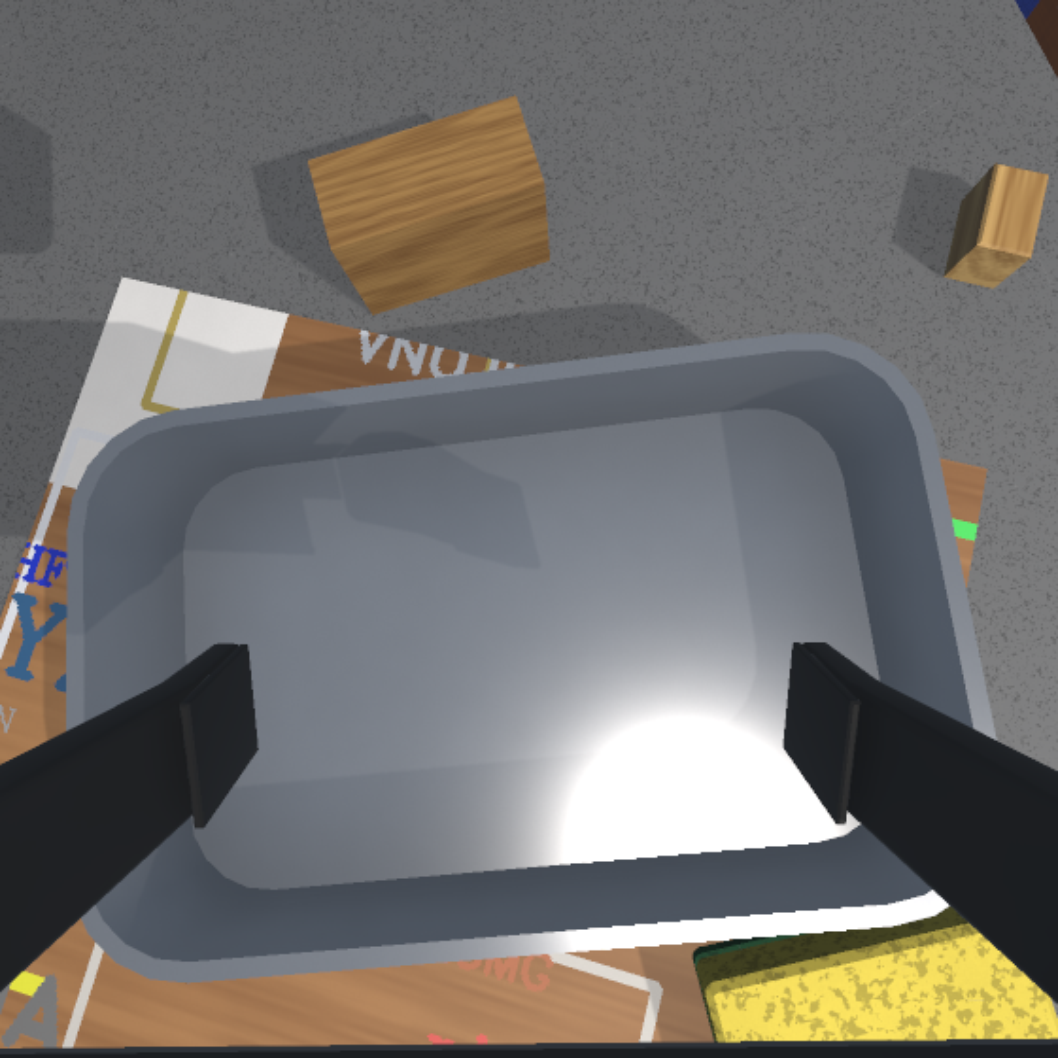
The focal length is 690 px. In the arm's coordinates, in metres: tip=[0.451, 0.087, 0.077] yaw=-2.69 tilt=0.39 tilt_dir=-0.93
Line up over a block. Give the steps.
Block: pixel (435, 206)
Where the gripper would land: (541, 673)
Error right in the picture ~ -0.029 m
Error up in the picture ~ 0.140 m
Picture right, in the arm's axes = (cos(yaw), sin(yaw)) = (cos(-2.69), sin(-2.69)) = (-0.900, -0.436)
Picture up, in the arm's axes = (-sin(yaw), cos(yaw)) = (0.436, -0.900)
Move = error right * picture right + error up * picture up = -0.029 * (-0.900, -0.436) + 0.140 * (0.436, -0.900) = (0.087, -0.113) m
Goal = tip + move = (0.451, 0.087) + (0.087, -0.113) = (0.538, -0.026) m
Distance to move = sqrt(0.087**2 + (-0.113)**2) = 0.143 m
Lined up before moving (within 0.02 m)? 0.143 >= 0.02, so no
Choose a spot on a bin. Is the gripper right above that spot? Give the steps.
Bin: pixel (520, 652)
Where the gripper would land: (541, 673)
Error right in the picture ~ -0.007 m
Error up in the picture ~ 0.007 m
Picture right, in the arm's axes = (cos(yaw), sin(yaw)) = (cos(-2.69), sin(-2.69)) = (-0.900, -0.436)
Picture up, in the arm's axes = (-sin(yaw), cos(yaw)) = (0.436, -0.900)
Move = error right * picture right + error up * picture up = -0.007 * (-0.900, -0.436) + 0.007 * (0.436, -0.900) = (0.009, -0.003) m
Goal = tip + move = (0.451, 0.087) + (0.009, -0.003) = (0.460, 0.084) m
Distance to move = sqrt(0.009**2 + (-0.003)**2) = 0.009 m
Lined up (within 0.02 m)? 0.009 < 0.02, so yes
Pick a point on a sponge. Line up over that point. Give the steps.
Sponge: pixel (871, 987)
Where the gripper would land: (541, 673)
Error right in the picture ~ 0.089 m
Error up in the picture ~ -0.081 m
Picture right, in the arm's axes = (cos(yaw), sin(yaw)) = (cos(-2.69), sin(-2.69)) = (-0.900, -0.436)
Picture up, in the arm's axes = (-sin(yaw), cos(yaw)) = (0.436, -0.900)
Move = error right * picture right + error up * picture up = 0.089 * (-0.900, -0.436) + (-0.081) * (0.436, -0.900) = (-0.115, 0.034) m
Goal = tip + move = (0.451, 0.087) + (-0.115, 0.034) = (0.336, 0.121) m
Distance to move = sqrt((-0.115)**2 + 0.034**2) = 0.120 m
Lined up before moving (within 0.02 m)? 0.120 >= 0.02, so no
